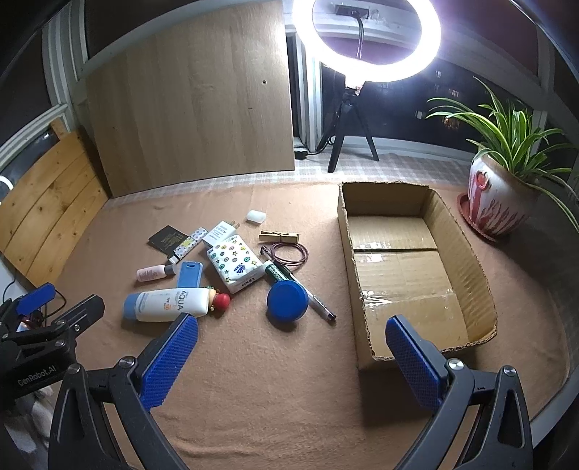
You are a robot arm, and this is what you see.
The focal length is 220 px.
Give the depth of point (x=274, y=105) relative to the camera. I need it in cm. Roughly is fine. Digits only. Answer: 39
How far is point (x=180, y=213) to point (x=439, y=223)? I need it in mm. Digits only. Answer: 475
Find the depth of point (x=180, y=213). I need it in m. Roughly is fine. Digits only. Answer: 0.41
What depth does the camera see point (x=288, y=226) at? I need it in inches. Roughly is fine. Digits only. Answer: 14
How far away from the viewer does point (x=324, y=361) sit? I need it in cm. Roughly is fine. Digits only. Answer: 22
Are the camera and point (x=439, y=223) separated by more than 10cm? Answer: yes
